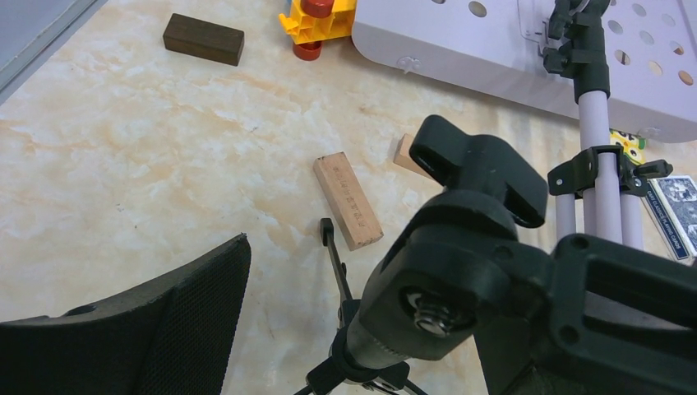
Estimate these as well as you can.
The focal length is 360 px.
Input: Suppose the card deck stays put and the colourful toy is blown away from it. Would the colourful toy drift to the right in the photo?
Output: no
Input: To stop the dark block near <203, 39> from being pushed sideways into the colourful toy, which side of the dark block near <203, 39> should a stopper go on, left or right, as the camera sees it?
Output: right
Input: As the camera sees it, are both 'the gripper isn't left of the dark block near <203, 39>' and 'the dark block near <203, 39> isn't right of the gripper' true?
Output: yes
Input: If a wipe transition reveals the image starting from the right edge, is the gripper revealed before or after the card deck?
Output: after
